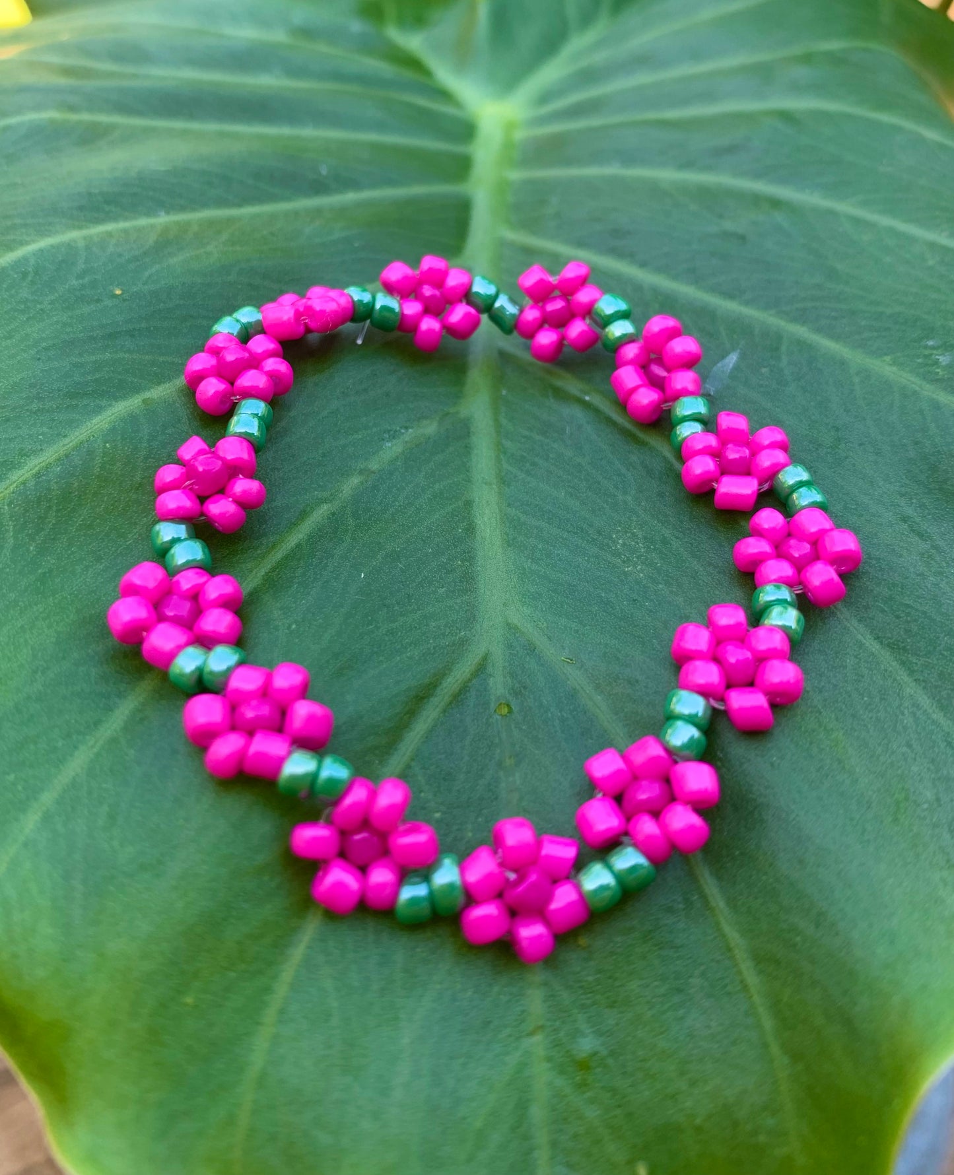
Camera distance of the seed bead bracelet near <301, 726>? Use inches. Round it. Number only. 4
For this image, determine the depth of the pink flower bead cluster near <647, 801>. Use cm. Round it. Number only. 11
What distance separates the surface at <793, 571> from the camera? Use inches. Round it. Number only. 5
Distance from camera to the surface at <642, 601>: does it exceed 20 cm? no
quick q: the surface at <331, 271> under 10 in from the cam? yes
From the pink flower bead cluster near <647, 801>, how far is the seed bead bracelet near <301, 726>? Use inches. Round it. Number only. 1
